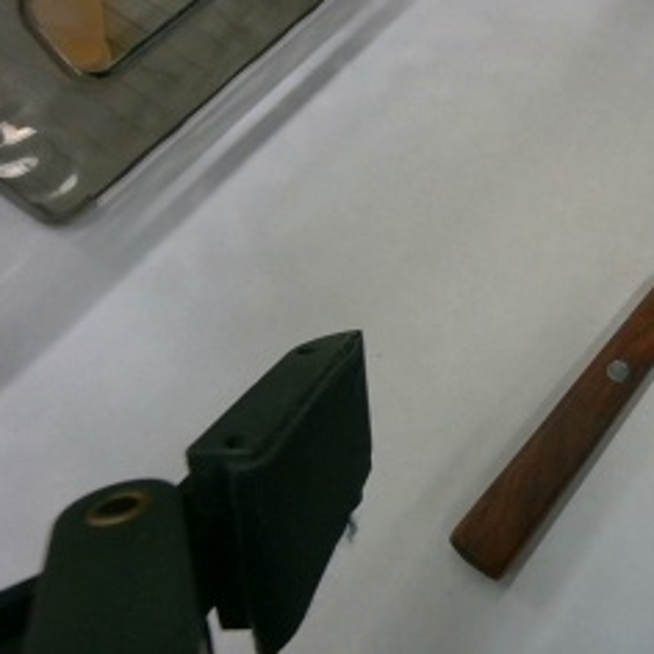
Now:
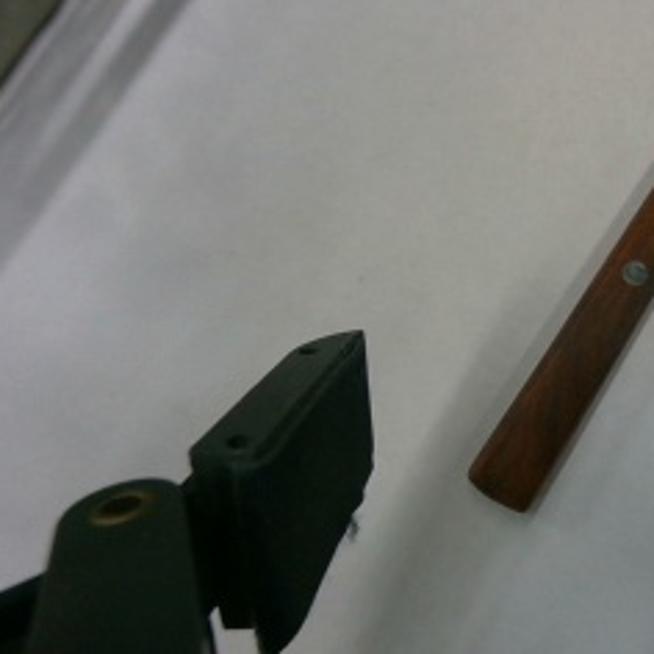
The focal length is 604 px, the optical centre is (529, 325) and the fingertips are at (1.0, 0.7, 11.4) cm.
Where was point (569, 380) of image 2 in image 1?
[552, 458]
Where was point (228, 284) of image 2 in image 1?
[266, 347]
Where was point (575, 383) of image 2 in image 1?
[557, 462]
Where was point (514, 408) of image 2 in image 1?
[499, 480]
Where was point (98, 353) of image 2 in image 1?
[143, 394]
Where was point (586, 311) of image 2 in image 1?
[572, 399]
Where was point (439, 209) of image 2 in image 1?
[455, 304]
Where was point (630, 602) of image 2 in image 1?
out of view
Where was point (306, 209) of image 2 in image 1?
[343, 293]
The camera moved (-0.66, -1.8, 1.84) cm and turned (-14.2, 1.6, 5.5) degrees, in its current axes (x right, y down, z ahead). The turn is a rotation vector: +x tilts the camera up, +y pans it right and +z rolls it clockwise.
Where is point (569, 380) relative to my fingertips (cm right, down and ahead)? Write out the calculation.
Same point in image 1: (552, 458)
Lens distortion: small
Without the rotation = (552, 458) rotated by (14.2, -1.6, -5.5) degrees = (540, 304)
Disparity in y = 304 - 380 = -76 px
Pixels from centre = 304 - 325 = -21 px
Depth = (focal length * move down - pixels from centre * move ahead) / disparity = (604 * (-1.8) - (-21) * 1.84) / (-76) = (-1087.2 - (-38.64)) / (-76) = -1048.56 / (-76) = 13.8 cm
Right of the camera = (x - centre x) * depth / focal length = (569 - 529) * 13.8 / 604 = 0.9 cm
Down from the camera = (y - centre y) * depth / focal length = (380 - 325) * 13.8 / 604 = 1.3 cm
Offset = (right, down, depth) - fingertips = (0.9, 1.3, 13.8) - (1.0, 0.7, 11.4) = (-0.1, 0.6, 2.4) cm
Would the fingertips close on that exact spot? no
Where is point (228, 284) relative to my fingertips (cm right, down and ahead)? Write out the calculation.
Same point in image 1: (266, 347)
Lens distortion: small
Without the rotation = (266, 347) rotated by (14.2, -1.6, -5.5) degrees = (237, 222)
Disparity in y = 222 - 284 = -62 px
Pixels from centre = 222 - 325 = -103 px
Depth = (focal length * move down - pixels from centre * move ahead) / disparity = (604 * (-1.8) - (-103) * 1.84) / (-62) = (-1087.2 - (-189.52)) / (-62) = -897.68 / (-62) = 14.5 cm
Right of the camera = (x - centre x) * depth / focal length = (228 - 529) * 14.5 / 604 = -7.2 cm
Down from the camera = (y - centre y) * depth / focal length = (284 - 325) * 14.5 / 604 = -1.0 cm
Offset = (right, down, depth) - fingertips = (-7.2, -1.0, 14.5) - (1.0, 0.7, 11.4) = (-8.2, -1.7, 3.1) cm
Would the fingertips close on that exact spot? no
